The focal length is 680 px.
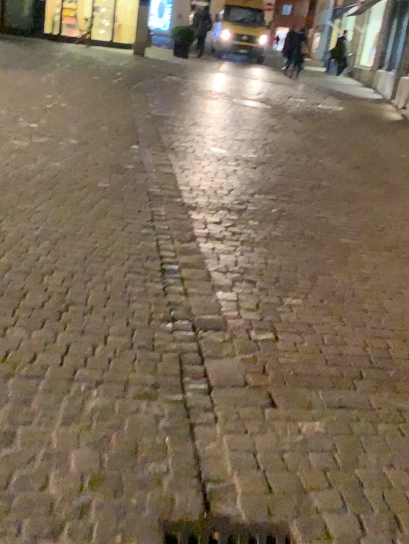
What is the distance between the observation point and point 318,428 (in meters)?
2.48

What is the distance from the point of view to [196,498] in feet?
6.73

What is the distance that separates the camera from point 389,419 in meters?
2.61

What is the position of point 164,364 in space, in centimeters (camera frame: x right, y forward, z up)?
(-16, 280, -38)

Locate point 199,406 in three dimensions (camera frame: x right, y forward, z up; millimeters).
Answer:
(-17, 2536, -498)

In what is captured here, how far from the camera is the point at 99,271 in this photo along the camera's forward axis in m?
3.61

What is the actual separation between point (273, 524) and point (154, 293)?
1655 mm

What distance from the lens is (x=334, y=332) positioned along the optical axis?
10.9 feet

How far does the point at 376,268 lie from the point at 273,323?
4.26 feet

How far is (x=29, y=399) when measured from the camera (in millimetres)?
2383

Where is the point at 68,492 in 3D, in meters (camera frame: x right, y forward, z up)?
(-0.39, 1.97, -0.63)

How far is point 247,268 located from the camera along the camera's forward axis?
4.01 meters

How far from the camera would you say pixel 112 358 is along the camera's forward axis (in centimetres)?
277

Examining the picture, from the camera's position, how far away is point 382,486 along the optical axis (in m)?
2.21
